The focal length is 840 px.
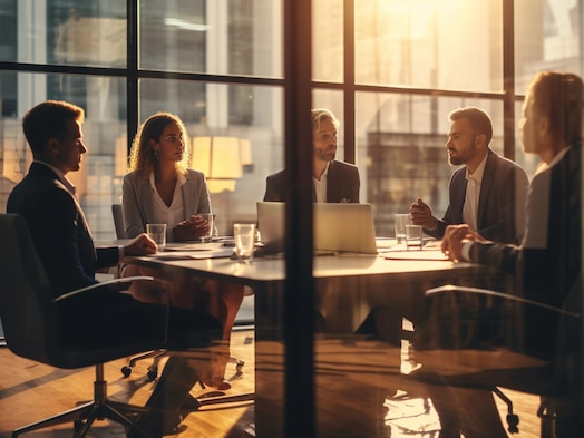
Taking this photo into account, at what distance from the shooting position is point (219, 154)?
190 inches

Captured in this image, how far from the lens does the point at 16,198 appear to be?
314 centimetres

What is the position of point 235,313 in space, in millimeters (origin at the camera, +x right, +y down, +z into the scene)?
(-188, 316, 2799)

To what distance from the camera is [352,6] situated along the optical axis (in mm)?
3741

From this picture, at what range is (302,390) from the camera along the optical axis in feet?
6.70

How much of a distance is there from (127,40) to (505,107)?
4.13 meters

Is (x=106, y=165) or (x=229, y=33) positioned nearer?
(x=229, y=33)

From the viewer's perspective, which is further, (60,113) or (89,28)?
(89,28)

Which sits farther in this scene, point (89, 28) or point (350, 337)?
point (89, 28)

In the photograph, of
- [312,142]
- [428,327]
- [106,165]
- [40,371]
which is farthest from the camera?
[106,165]

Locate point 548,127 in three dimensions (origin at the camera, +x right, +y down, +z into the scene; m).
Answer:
(0.75, -0.27, 2.44)

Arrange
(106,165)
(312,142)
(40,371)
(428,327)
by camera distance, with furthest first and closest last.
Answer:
1. (106,165)
2. (40,371)
3. (428,327)
4. (312,142)

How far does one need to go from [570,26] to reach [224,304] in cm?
146

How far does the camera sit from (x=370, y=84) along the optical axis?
644 centimetres

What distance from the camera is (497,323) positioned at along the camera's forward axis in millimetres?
2481

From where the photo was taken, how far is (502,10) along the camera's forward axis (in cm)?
297

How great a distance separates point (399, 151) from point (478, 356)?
2547mm

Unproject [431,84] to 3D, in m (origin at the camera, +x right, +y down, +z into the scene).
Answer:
(1.01, -0.97, 6.04)

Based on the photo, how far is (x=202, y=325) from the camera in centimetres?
310

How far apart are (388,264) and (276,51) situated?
100 cm

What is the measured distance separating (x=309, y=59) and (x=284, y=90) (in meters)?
0.09

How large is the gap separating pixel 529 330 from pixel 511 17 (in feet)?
3.38

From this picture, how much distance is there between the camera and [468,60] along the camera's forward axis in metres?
4.17
